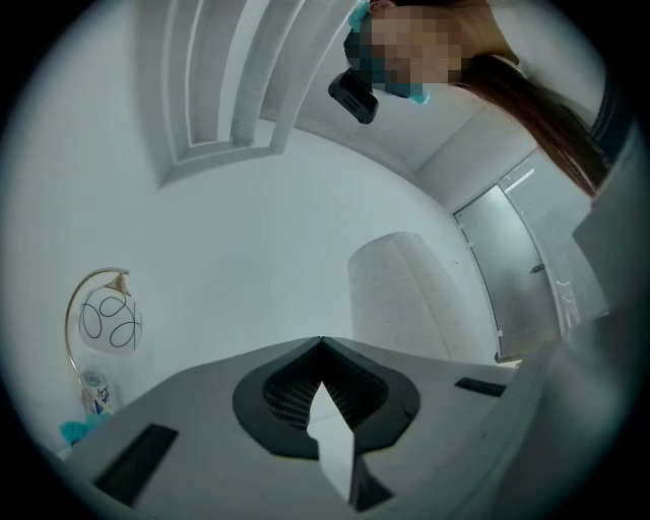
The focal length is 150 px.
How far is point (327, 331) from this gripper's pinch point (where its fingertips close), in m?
0.43

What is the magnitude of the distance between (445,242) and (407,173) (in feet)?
6.34

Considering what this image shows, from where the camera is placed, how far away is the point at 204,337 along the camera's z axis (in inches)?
13.05

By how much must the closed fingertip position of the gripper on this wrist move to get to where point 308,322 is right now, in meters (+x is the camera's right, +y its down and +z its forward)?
(-0.065, 0.157, 0.373)

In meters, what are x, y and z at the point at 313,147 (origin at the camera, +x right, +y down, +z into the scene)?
(-0.098, -0.903, 1.071)

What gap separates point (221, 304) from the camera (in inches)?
15.46

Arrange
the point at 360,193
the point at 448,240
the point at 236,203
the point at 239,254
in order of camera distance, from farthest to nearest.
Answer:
the point at 448,240 > the point at 360,193 > the point at 236,203 > the point at 239,254

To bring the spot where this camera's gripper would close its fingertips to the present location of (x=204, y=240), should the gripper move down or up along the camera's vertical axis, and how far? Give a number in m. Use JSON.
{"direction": "up", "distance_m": 0.120}

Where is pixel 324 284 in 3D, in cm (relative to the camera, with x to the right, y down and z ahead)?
(-0.4, 9.8, 57.6)

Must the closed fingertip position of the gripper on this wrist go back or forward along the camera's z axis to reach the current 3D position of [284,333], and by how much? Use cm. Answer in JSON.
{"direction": "forward", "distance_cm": 32.6}

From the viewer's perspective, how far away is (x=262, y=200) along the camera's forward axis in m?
0.63

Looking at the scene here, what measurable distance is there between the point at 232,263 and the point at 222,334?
0.22 metres

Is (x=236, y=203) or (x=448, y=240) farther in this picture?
(x=448, y=240)

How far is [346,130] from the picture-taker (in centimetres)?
192.6

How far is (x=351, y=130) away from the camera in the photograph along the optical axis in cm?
192.5

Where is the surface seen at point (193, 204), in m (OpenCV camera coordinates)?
(-0.522, -0.217, 0.474)

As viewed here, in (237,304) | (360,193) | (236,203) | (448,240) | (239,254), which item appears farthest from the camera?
(448,240)

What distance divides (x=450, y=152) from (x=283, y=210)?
3.73 metres

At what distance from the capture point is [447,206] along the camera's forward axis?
2.41m

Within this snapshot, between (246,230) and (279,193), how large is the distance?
0.27 m

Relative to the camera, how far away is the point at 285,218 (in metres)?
0.64

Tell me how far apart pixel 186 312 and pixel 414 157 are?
3.94m

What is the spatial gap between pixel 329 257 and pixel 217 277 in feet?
1.40

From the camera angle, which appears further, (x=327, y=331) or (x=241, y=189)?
(x=241, y=189)

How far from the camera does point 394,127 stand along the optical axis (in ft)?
6.64

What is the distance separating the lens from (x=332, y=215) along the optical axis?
0.78 meters
